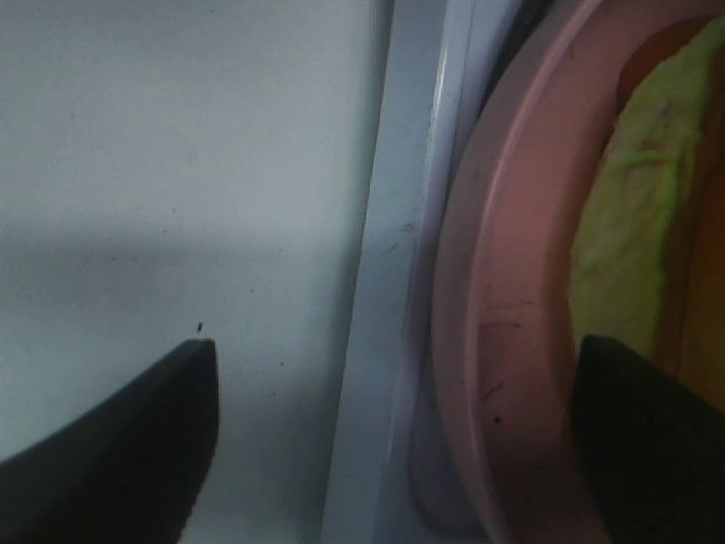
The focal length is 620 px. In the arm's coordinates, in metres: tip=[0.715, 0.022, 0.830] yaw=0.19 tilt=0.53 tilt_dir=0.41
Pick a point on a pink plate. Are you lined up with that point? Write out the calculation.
Pink plate: pixel (503, 345)
Going straight down, the gripper lands at: (255, 262)
Offset right in the image ≈ 0.052 m
Offset up in the image ≈ -0.016 m
Image right, in the arm's axes = (cos(yaw), sin(yaw)) = (cos(0.19), sin(0.19)) = (0.982, 0.189)
Image up, in the arm's axes = (-sin(yaw), cos(yaw)) = (-0.189, 0.982)
Move = offset right · image right + offset up · image up = 0.052 · (0.982, 0.189) + (-0.016) · (-0.189, 0.982) = (0.054, -0.006) m
Goal = tip + move = (0.715, 0.022) + (0.054, -0.006) = (0.769, 0.016) m
Length of the move = √(0.054² + (-0.006)²) = 0.054 m
Lined up (within 0.02 m)? 0.054 ≥ 0.02, so no
